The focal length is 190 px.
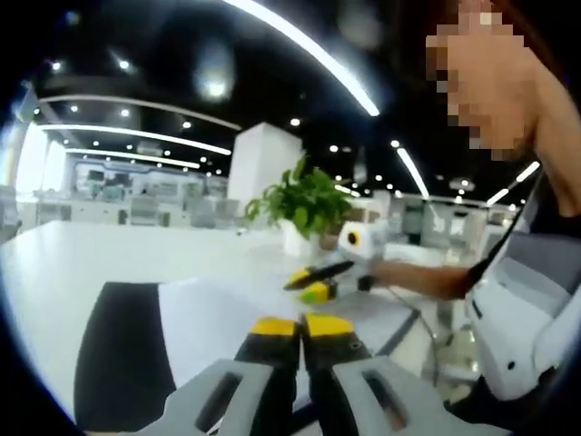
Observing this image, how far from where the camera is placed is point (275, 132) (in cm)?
343.6

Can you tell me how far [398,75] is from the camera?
165.8cm

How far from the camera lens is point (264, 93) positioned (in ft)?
8.536

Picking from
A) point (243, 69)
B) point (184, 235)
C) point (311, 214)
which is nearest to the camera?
point (311, 214)

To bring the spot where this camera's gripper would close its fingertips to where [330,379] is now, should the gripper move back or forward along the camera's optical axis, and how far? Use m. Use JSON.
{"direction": "back", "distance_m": 0.076}

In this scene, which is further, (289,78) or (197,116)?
(197,116)

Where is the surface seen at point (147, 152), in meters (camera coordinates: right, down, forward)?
(-4.206, -1.972, 3.898)

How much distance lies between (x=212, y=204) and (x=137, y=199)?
1.242 meters

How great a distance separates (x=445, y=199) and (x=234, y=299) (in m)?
5.515

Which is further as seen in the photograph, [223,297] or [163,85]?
[163,85]

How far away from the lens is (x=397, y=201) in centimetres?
482.6

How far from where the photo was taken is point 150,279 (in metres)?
0.278

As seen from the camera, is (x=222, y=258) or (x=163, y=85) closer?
(x=222, y=258)

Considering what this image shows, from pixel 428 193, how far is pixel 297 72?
14.197 ft

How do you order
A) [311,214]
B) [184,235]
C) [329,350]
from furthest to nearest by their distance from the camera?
[184,235]
[311,214]
[329,350]

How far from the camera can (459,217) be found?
3.772 m

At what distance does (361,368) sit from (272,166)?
12.152ft

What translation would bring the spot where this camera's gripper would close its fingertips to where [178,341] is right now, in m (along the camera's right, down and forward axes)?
(-0.130, 0.080, 0.029)

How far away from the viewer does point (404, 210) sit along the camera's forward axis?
469.7cm

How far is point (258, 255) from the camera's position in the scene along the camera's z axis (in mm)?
636

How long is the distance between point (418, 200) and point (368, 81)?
144.27 inches

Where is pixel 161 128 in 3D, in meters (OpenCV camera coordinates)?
(-3.290, -2.262, 3.354)

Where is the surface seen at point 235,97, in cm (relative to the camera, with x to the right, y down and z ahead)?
(-108.3, -216.0, 270.2)

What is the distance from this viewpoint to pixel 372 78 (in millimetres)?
1869

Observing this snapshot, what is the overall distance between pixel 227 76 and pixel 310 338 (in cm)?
325.4

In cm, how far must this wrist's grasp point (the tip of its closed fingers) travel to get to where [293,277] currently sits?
18.1

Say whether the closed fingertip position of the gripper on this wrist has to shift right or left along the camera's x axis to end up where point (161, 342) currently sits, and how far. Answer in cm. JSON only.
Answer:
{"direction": "left", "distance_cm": 14.7}
